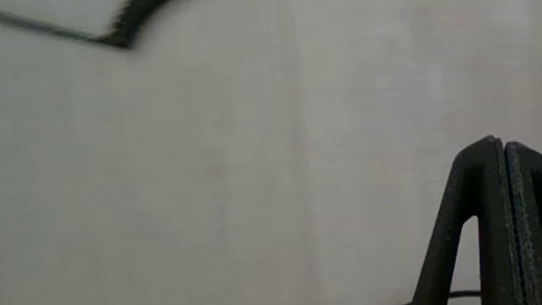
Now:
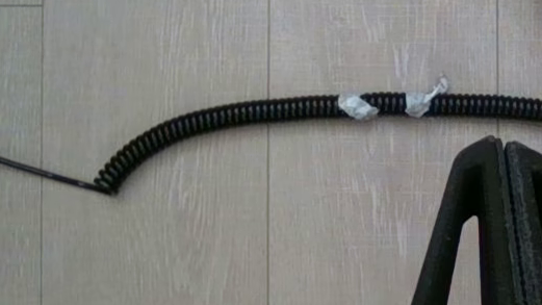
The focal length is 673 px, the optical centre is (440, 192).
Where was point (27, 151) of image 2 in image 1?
[31, 6]
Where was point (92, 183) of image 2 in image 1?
[105, 38]
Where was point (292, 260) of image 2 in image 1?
[322, 111]
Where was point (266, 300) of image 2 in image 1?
[299, 153]
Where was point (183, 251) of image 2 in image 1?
[208, 106]
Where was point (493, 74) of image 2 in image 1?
out of view
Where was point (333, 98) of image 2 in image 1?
out of view
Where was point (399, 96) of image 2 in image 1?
out of view
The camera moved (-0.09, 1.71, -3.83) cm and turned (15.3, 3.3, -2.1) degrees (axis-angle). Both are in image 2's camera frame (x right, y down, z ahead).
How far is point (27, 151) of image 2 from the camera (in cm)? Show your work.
Same point in image 1: (31, 6)
Lens distortion: too large to triangulate
Depth ≈ 59.2 cm
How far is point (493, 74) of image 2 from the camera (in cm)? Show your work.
Same point in image 1: out of view, so can't triangulate
Depth ≈ 59.5 cm
